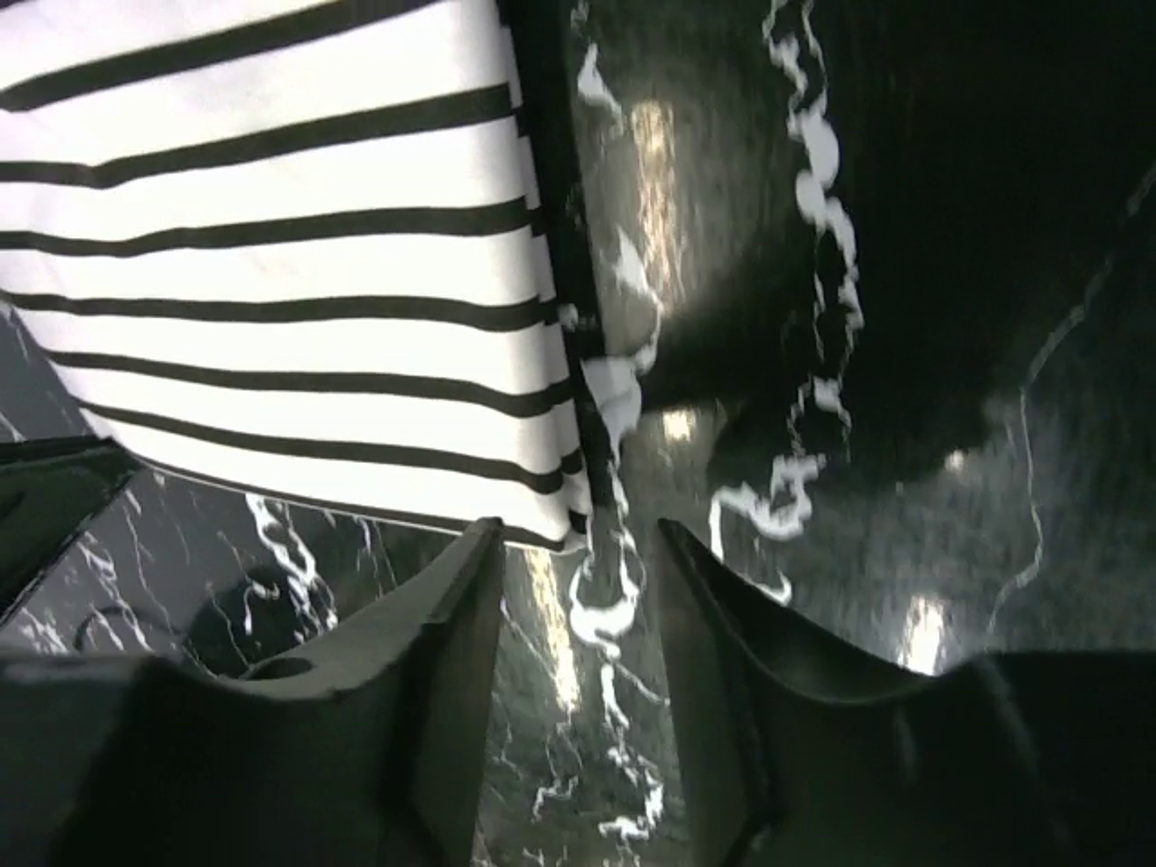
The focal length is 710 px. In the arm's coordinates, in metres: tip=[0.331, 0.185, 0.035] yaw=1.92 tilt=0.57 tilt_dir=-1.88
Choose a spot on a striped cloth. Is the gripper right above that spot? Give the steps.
Striped cloth: pixel (275, 261)
Going straight down, the gripper lands at: (625, 475)
Offset right in the picture: about -0.078 m
Offset up in the picture: about 0.048 m
Picture right, in the arm's axes = (cos(yaw), sin(yaw)) = (cos(1.92), sin(1.92)) = (-0.342, 0.940)
Picture up, in the arm's axes = (-sin(yaw), cos(yaw)) = (-0.940, -0.342)
Move = offset right * picture right + offset up * picture up = -0.078 * (-0.342, 0.940) + 0.048 * (-0.940, -0.342) = (-0.018, -0.090) m
Target = tip + move = (0.331, 0.185) + (-0.018, -0.090) = (0.313, 0.095) m
Length of the move = sqrt((-0.018)^2 + (-0.090)^2) = 0.092 m
Lined up (within 0.02 m)? 0.092 >= 0.02, so no
